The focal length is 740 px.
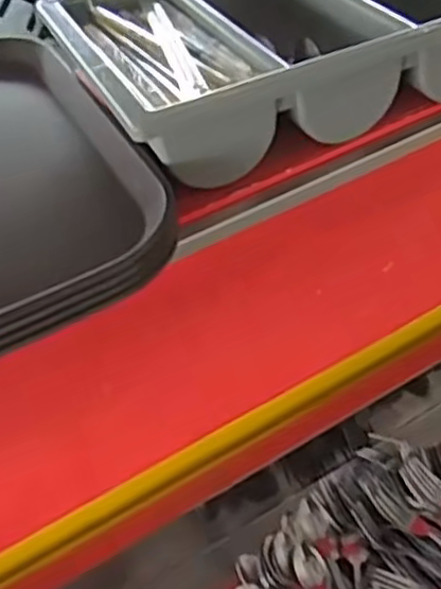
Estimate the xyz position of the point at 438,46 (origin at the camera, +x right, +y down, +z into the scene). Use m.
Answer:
(0.182, -0.207, 0.590)

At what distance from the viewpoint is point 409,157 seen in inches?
29.52

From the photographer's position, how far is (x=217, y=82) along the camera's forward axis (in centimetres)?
57.3

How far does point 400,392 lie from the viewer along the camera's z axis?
96.2cm

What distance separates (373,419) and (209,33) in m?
0.539

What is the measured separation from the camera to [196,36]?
62.6cm

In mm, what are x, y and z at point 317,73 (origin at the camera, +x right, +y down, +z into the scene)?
(77, -176, 567)

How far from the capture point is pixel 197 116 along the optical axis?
21.36 inches

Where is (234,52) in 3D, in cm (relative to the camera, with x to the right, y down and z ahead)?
(1.2, -20.2, 59.4)

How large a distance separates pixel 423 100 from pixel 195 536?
1.800ft

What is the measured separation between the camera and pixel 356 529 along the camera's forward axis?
824 millimetres

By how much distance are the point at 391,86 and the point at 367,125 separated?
3.9cm

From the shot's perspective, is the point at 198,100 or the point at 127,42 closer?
the point at 198,100

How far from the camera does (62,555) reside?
828mm

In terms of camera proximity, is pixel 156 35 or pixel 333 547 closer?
pixel 156 35

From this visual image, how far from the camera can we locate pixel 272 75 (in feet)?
1.805

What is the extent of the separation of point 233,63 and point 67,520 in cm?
52.2

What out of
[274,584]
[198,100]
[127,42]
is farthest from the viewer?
[274,584]

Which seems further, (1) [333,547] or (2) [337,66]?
(1) [333,547]

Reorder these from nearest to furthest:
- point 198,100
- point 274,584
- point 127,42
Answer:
point 198,100 < point 127,42 < point 274,584

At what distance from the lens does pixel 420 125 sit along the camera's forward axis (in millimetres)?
667

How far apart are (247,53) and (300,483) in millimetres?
528

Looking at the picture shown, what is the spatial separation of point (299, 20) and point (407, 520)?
0.549 m
